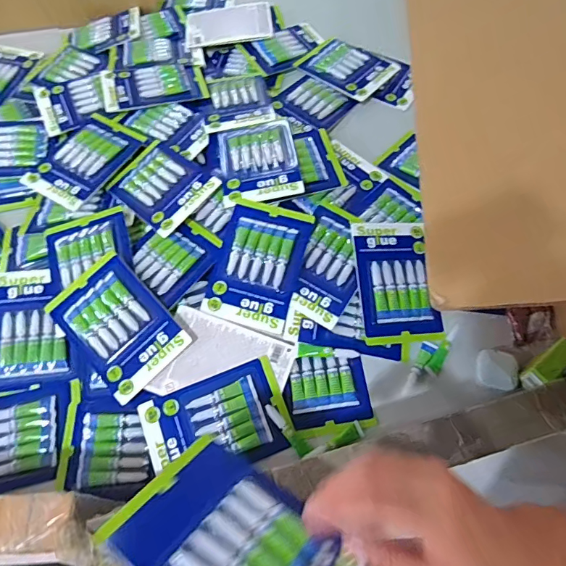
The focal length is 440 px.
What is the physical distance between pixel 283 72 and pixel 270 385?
58.5cm

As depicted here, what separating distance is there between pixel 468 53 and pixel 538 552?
0.503 m

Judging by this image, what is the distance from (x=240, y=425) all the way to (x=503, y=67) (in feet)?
1.719

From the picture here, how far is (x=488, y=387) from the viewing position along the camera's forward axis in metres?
0.535

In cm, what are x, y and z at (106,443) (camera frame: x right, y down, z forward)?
(-21.3, 19.4, 54.7)

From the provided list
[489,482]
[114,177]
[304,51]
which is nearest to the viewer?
[489,482]

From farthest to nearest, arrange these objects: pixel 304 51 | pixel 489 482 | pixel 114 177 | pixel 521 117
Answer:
pixel 304 51 > pixel 114 177 > pixel 489 482 > pixel 521 117

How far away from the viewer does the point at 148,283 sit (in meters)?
0.592

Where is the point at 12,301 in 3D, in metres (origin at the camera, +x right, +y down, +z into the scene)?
(-0.360, 0.025, 0.603)

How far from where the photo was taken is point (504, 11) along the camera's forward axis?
0.476m

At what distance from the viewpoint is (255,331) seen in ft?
1.906

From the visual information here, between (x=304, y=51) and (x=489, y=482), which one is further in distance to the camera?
(x=304, y=51)

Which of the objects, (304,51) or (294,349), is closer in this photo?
(294,349)

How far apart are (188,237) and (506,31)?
47.3cm

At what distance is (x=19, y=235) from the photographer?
0.666 m

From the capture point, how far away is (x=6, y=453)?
551 mm

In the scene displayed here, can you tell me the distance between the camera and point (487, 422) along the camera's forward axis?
441 mm

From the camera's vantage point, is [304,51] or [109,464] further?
[304,51]

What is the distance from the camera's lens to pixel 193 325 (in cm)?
58.7

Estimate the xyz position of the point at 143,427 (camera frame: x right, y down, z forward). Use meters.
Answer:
(-0.169, 0.175, 0.545)

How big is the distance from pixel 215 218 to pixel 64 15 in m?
0.663

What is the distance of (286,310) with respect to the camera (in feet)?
1.920

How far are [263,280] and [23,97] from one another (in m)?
0.610
